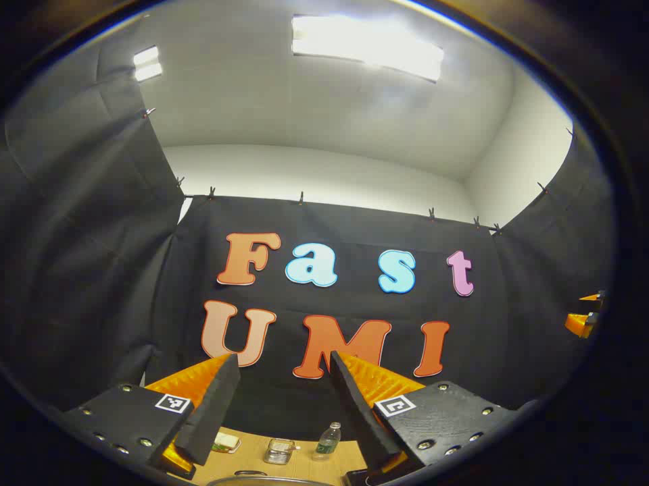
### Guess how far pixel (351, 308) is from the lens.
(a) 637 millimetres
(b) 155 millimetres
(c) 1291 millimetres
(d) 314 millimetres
(a) 637 millimetres

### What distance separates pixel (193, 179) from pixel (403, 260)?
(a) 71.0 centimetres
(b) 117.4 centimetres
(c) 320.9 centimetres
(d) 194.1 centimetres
(b) 117.4 centimetres

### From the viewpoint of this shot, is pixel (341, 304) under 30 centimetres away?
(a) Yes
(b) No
(b) No

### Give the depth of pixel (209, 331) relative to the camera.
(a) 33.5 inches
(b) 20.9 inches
(b) 20.9 inches

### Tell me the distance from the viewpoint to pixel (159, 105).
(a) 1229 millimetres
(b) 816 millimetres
(b) 816 millimetres

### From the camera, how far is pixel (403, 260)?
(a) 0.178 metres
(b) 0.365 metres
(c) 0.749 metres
(c) 0.749 metres

